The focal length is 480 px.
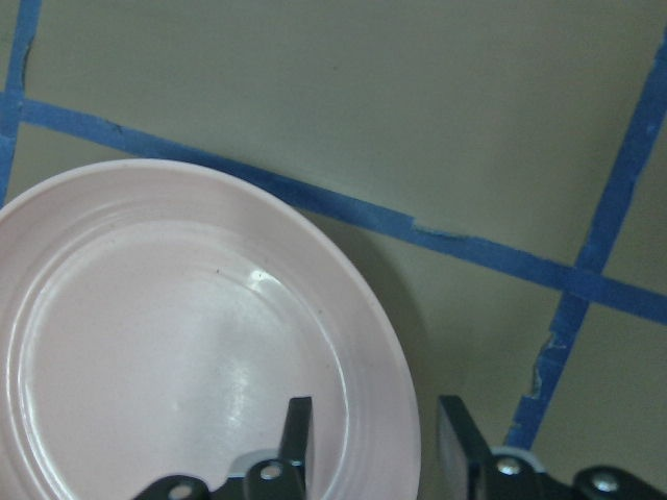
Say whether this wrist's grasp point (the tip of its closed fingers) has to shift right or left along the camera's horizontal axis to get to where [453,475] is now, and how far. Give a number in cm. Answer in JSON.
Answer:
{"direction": "right", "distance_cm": 2.0}

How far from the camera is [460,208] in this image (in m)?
0.178

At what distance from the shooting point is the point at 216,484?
20.5 centimetres

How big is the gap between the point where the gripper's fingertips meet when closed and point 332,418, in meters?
0.038

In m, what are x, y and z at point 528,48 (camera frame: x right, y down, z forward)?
(0.067, -0.071, 0.169)

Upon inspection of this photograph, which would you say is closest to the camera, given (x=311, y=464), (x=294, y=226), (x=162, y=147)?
(x=311, y=464)

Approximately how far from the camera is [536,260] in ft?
0.576

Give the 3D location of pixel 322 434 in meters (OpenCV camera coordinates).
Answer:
(-0.006, 0.074, 0.196)

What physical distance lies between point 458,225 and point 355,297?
0.153ft

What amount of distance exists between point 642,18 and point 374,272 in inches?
4.97

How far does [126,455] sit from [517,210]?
19.1cm

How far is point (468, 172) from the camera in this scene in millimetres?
177

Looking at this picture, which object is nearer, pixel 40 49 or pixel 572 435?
pixel 572 435

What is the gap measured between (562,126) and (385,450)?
0.138m

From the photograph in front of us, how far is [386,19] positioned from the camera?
176 millimetres

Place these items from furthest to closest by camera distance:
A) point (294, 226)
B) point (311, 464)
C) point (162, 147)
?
point (162, 147), point (294, 226), point (311, 464)

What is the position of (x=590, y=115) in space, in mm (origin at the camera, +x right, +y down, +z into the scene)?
(88, -48, 168)

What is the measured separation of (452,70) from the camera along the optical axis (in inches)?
6.84

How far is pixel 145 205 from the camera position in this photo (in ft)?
0.622

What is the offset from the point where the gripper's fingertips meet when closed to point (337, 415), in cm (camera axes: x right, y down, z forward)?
(-1.2, 0.8, 3.4)

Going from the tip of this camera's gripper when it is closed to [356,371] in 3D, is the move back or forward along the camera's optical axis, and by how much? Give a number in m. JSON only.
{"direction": "forward", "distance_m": 0.029}

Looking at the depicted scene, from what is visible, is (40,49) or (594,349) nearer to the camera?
(594,349)

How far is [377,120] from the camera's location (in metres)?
0.180

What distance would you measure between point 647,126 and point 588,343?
7.8cm

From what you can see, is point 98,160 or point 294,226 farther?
point 98,160

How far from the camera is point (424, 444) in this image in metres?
0.190

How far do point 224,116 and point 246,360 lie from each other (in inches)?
3.88
